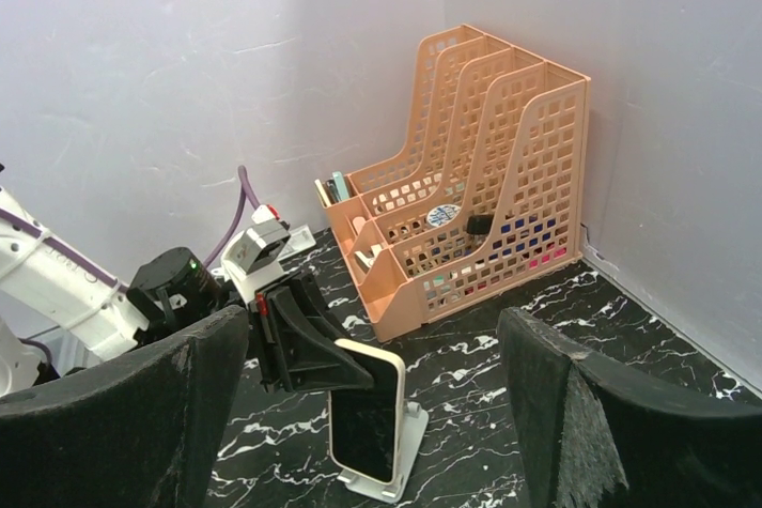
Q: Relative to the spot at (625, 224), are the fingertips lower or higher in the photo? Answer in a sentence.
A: In the photo, the fingertips appear lower than the spot at (625, 224).
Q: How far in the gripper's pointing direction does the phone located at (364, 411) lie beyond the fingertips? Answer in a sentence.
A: Measured along the approach axis, the fingertips are short of the phone located at (364, 411) by 8.9 centimeters.
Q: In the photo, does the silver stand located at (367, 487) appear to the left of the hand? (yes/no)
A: yes
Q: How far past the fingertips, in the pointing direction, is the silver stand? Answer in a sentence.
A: The approach-axis offset between the TCP and the silver stand is 5.0 centimeters.
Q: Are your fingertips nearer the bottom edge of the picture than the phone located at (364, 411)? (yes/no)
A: No.
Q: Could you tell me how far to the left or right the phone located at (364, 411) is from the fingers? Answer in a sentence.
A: The side offset from the fingertips to the phone located at (364, 411) works out to 1.9 centimeters left.
